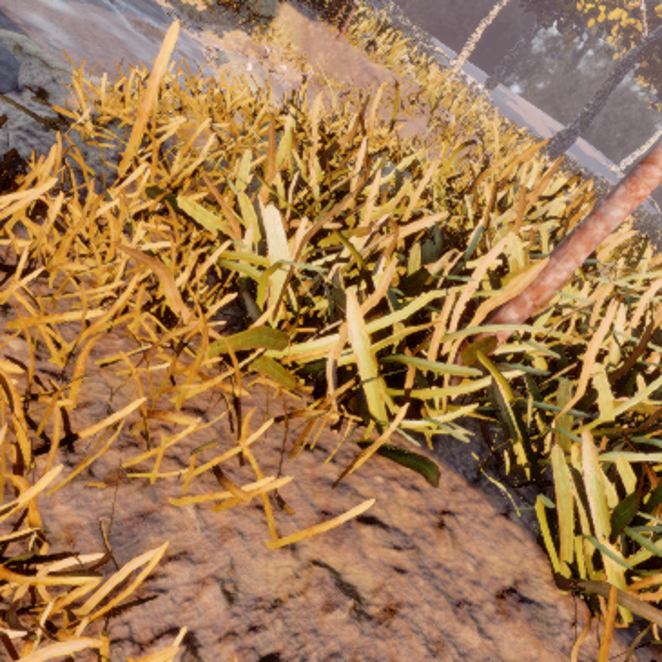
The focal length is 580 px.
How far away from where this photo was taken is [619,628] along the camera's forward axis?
276 cm

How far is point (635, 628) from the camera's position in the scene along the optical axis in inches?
111

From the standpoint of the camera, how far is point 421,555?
102 inches

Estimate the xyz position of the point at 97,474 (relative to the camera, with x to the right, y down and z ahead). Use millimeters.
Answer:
(-774, 461, 2222)

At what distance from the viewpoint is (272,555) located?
7.35ft

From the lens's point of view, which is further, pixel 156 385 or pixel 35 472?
pixel 156 385

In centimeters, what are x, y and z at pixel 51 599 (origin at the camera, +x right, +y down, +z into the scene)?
(-70, 67, 176)

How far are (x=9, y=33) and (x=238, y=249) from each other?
4.49m

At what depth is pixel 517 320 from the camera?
3126mm

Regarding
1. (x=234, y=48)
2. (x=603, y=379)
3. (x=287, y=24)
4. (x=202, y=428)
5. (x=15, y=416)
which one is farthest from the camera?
(x=287, y=24)

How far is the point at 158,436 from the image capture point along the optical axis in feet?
8.19

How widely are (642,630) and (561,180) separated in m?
4.91

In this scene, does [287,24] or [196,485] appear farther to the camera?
[287,24]

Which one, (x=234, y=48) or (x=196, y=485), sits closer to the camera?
(x=196, y=485)

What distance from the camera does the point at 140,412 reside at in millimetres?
2510

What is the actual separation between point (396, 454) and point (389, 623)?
0.78 m

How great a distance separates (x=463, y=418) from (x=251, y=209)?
6.23ft

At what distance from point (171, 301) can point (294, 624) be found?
4.86 feet

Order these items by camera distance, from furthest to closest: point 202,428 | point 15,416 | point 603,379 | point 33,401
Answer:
1. point 603,379
2. point 202,428
3. point 33,401
4. point 15,416

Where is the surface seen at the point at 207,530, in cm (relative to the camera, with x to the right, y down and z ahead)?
(-40, 67, 223)

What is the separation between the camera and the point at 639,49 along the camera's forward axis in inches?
1488

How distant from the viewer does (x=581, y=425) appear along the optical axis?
372 centimetres

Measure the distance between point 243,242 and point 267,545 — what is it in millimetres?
1724
